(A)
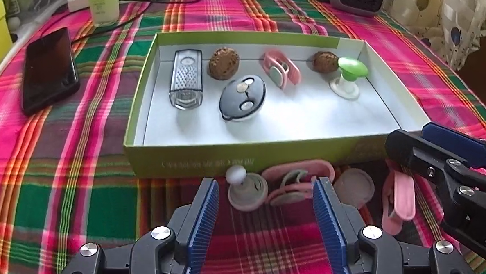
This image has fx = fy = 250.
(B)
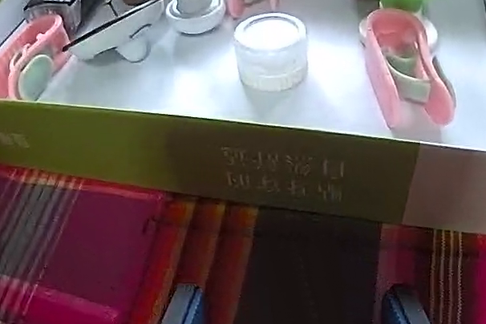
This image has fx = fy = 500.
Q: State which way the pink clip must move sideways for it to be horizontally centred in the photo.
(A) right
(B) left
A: (B)
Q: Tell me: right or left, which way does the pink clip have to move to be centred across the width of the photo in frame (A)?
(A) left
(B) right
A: (A)
